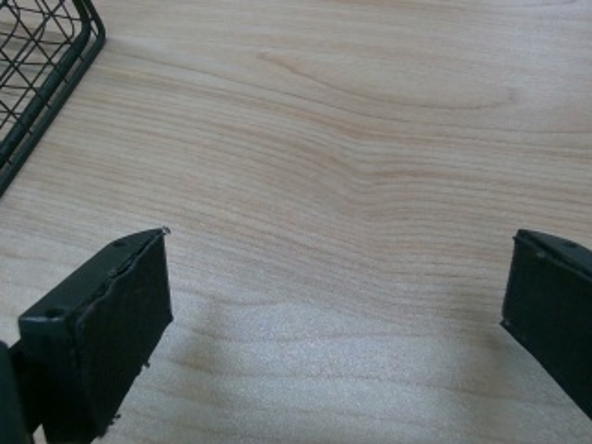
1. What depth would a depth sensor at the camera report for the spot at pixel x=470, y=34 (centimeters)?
Roughly 15.9 cm.
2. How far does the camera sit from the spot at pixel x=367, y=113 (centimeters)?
Roughly 14.2 cm.
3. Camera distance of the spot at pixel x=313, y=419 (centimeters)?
Roughly 9.8 cm.
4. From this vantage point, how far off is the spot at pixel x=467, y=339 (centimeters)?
Roughly 10.4 cm.
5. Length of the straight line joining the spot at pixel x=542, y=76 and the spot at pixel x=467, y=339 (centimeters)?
Roughly 10.6 cm.
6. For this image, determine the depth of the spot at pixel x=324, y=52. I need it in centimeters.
Roughly 15.8 cm.
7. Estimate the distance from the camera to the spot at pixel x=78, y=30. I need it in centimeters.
Roughly 17.0 cm.
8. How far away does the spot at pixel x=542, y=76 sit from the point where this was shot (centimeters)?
Roughly 14.7 cm.
